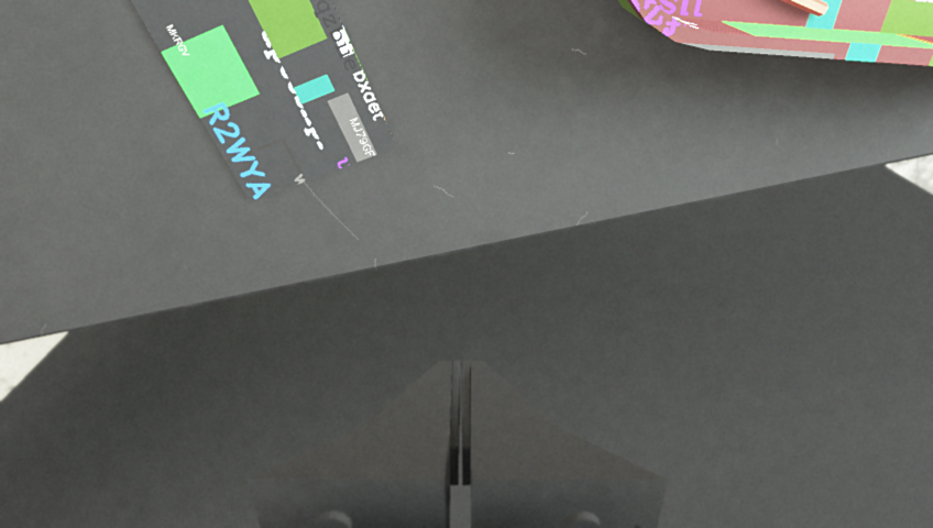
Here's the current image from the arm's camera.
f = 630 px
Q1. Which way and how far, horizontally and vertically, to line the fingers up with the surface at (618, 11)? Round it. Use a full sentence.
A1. The planar move that aligns the end effector with the surface at (618, 11) is 4cm right and 6cm up.

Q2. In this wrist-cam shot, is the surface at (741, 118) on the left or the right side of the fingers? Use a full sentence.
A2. To grasp the surface at (741, 118), the jaws have to slide right.

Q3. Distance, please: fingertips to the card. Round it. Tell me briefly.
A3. Straight-line range from the fingertips to the card: 11cm.

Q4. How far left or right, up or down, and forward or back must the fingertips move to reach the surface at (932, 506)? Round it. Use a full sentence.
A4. Measured from the fingertips in the gripper frame, the surface at (932, 506) lies 19cm right, 13cm down and 7cm forward.

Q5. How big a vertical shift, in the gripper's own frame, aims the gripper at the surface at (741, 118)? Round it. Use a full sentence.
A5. Looking through the wrist camera, the vertical separation between the gripper's forward line and the surface at (741, 118) is 3cm up.

